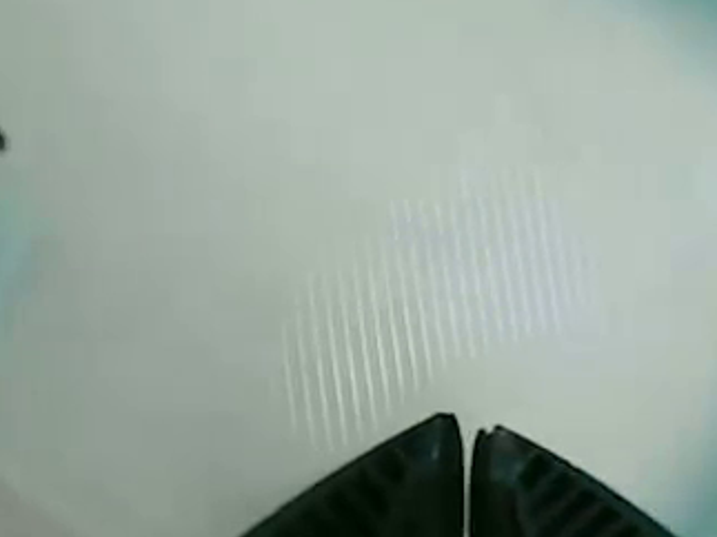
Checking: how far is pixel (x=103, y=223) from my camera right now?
~15.5 cm
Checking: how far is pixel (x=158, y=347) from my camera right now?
~15.3 cm
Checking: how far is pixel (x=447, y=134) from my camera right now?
~15.1 cm
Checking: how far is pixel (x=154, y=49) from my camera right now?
~15.6 cm
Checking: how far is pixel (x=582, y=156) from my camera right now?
~15.0 cm
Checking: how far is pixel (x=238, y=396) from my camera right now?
~15.2 cm
